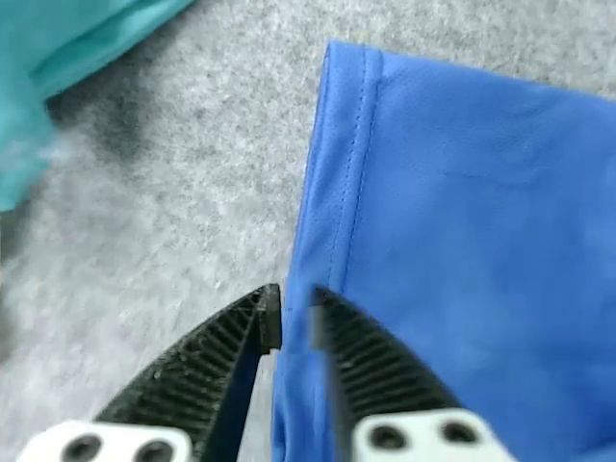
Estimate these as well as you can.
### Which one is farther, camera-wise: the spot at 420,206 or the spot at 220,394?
the spot at 420,206

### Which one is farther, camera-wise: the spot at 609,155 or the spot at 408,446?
the spot at 609,155

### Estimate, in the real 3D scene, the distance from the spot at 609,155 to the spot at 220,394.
152mm

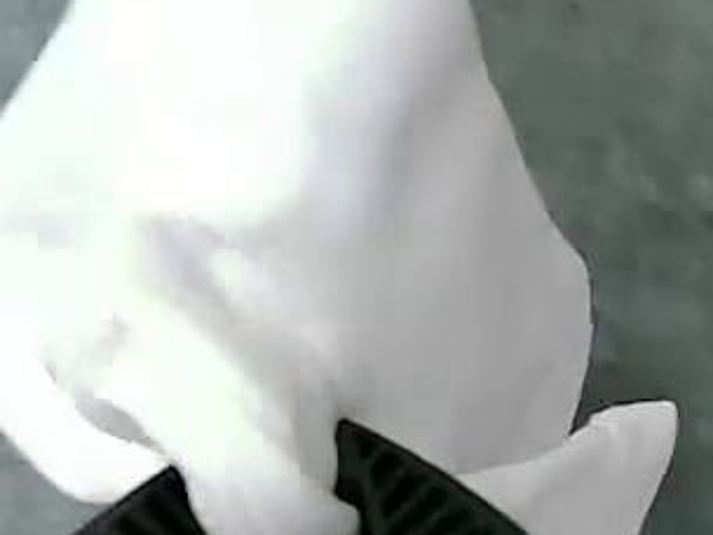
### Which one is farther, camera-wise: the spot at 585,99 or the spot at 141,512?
the spot at 585,99

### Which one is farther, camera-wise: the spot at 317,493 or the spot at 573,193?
the spot at 573,193

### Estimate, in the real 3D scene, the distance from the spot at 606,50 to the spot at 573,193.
46mm

